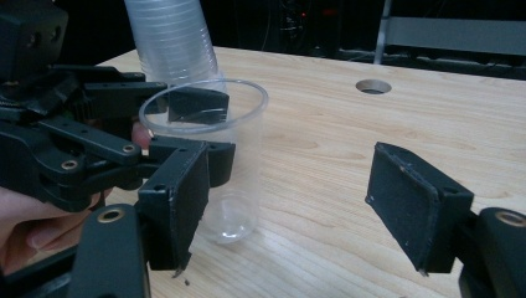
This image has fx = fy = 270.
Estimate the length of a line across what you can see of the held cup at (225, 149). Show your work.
True size ≈ 10.5 cm
Opposite edges: (191, 82), (257, 212)
Apparent size = √((257 - 191)² + (212 - 82)²) = 146 px
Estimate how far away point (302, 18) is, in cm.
179.5
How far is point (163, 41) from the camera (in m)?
0.192
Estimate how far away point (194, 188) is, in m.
0.085
